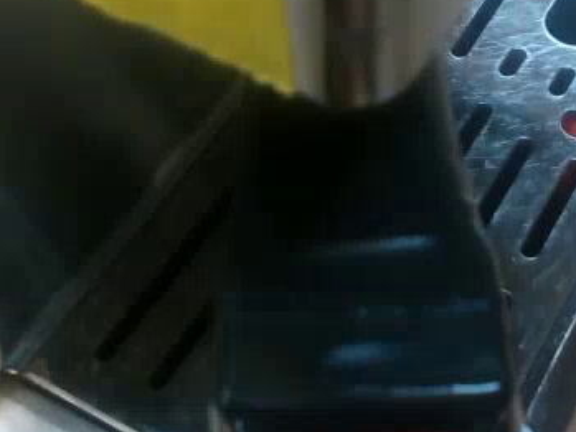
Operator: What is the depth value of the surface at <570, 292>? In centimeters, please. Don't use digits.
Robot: twenty-five centimetres
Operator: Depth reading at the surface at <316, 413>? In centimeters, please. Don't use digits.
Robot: eight centimetres
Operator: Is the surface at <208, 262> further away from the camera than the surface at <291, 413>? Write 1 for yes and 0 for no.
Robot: 1
